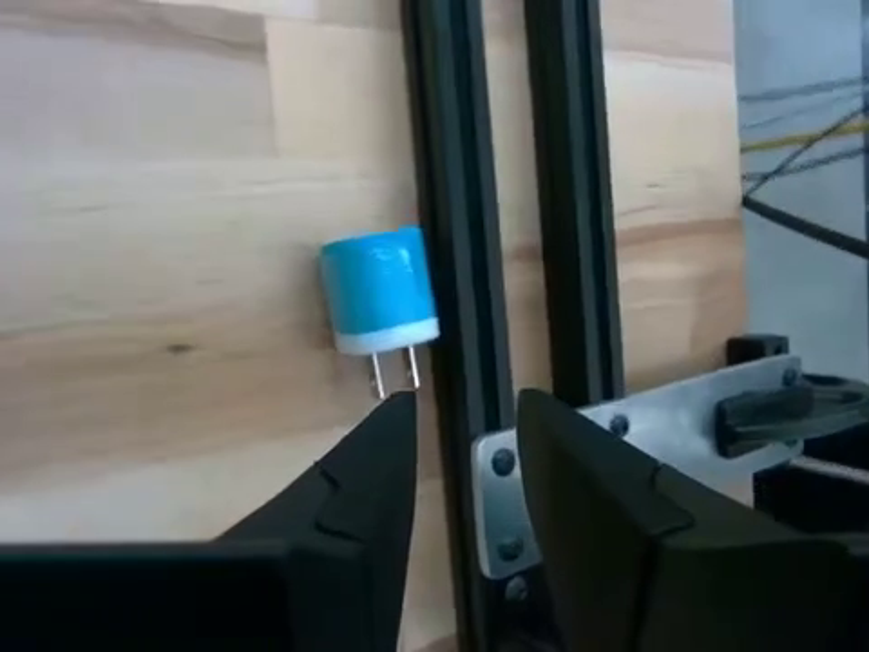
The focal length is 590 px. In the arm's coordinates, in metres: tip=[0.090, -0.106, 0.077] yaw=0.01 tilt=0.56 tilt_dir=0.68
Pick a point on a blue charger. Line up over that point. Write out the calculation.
Blue charger: pixel (377, 281)
Spot straight below the gripper: (318, 372)
Error right in the image ≈ 0.009 m
Error up in the image ≈ 0.030 m
Image right, in the arm's axes = (cos(yaw), sin(yaw)) = (cos(0.01), sin(0.01)) = (1.000, 0.010)
Image up, in the arm's axes = (-sin(yaw), cos(yaw)) = (-0.010, 1.000)
Move = error right · image right + error up · image up = 0.009 · (1.000, 0.010) + 0.030 · (-0.010, 1.000) = (0.009, 0.030) m
New position = tip + move = (0.090, -0.106) + (0.009, 0.030) = (0.099, -0.076) m
Length of the move = √(0.009² + 0.030²) = 0.031 m
Already lined up (within 0.02 m)? 0.031 ≥ 0.02, so no
